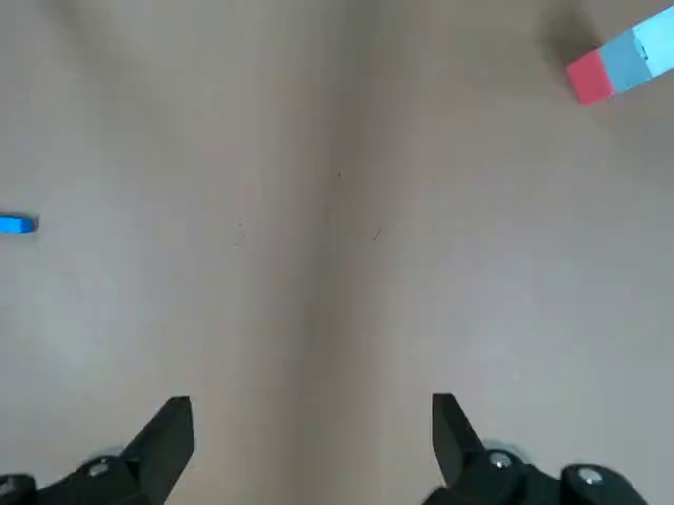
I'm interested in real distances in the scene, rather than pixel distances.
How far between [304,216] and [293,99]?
0.159 metres

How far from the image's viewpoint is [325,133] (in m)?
0.558

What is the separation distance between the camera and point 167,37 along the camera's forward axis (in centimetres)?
54.5

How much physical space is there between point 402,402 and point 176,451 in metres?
0.511

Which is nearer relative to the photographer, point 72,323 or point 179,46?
point 179,46

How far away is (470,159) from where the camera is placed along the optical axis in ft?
1.840

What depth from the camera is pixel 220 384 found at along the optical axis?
0.589m

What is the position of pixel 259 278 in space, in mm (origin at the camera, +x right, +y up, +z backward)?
(-111, -34, -576)

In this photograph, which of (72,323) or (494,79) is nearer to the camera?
(494,79)

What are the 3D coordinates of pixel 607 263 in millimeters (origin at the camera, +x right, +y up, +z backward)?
(380, -13, -572)

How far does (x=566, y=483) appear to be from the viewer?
0.301ft

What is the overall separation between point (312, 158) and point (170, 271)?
0.858 feet

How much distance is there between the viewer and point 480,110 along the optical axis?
55.4cm

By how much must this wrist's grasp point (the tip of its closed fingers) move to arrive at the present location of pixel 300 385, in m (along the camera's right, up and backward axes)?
(-0.046, -0.136, -0.434)

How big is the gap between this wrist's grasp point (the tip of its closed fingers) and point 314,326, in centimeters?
43.1

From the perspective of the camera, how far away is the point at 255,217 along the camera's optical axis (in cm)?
56.9

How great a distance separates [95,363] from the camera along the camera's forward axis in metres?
0.595

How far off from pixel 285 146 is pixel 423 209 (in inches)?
8.25

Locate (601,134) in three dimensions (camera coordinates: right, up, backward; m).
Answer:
(0.362, 0.165, -0.556)

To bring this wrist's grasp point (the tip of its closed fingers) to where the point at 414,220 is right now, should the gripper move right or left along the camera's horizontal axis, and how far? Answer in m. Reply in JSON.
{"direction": "right", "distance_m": 0.115}

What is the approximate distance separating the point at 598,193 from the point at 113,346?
2.388 ft

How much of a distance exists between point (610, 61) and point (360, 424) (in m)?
0.571

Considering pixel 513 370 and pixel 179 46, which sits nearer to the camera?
pixel 179 46

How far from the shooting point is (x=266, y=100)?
21.75 inches

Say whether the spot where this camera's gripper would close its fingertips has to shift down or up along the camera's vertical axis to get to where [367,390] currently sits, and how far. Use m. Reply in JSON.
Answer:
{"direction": "down", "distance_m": 0.144}
